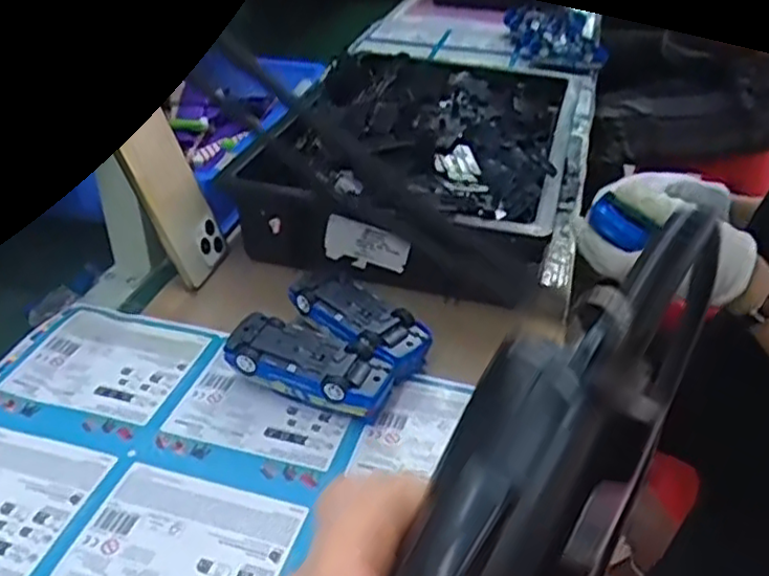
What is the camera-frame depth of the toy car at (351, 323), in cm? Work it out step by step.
Edge pixels: (300, 277), (425, 363)
Physical size parallel to the image plane ≈ 12.8 cm
Size in the image = √((425 − 300)² + (363 − 277)²) = 152 px
Focal length ≈ 720 px
Depth = focal length × physical size ÷ size in the image = 720 × 12.8 ÷ 152 = 60.6 cm
